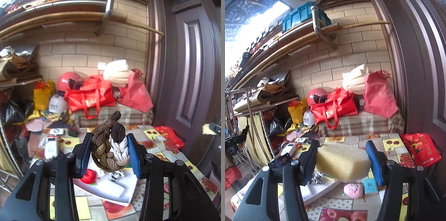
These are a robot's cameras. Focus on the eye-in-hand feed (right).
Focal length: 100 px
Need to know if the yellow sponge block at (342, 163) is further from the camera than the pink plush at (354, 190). Nope
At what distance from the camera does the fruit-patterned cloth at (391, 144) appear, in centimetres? 54.4 cm
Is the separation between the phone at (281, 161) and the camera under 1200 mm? Yep
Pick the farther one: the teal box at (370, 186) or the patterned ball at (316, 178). The patterned ball
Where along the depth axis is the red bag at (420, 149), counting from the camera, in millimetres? 512 mm
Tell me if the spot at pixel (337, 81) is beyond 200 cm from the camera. Nope
